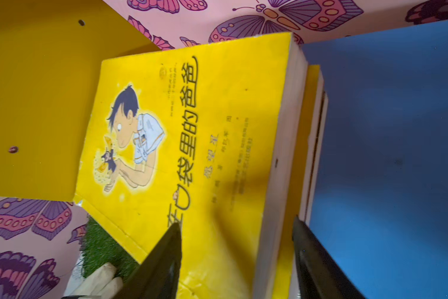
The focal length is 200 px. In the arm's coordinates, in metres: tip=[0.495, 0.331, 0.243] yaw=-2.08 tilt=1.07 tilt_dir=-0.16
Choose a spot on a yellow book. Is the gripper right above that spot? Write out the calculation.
Yellow book: at (203, 131)
Spot straight below the gripper: (240, 234)
Offset right in the image: about -0.018 m
Offset up in the image: about 0.053 m
Image right, in the arm's axes = (cos(yaw), sin(yaw)) = (cos(-2.08), sin(-2.08)) = (-0.487, -0.873)
Image up, in the arm's axes = (-sin(yaw), cos(yaw)) = (0.873, -0.487)
Move = offset right * image right + offset up * image up = -0.018 * (-0.487, -0.873) + 0.053 * (0.873, -0.487) = (0.055, -0.010) m
Goal = tip + move = (0.495, 0.331) + (0.055, -0.010) = (0.550, 0.321) m
Distance to move = sqrt(0.055^2 + (-0.010)^2) = 0.056 m
Lined up (within 0.02 m)? 0.056 >= 0.02, so no
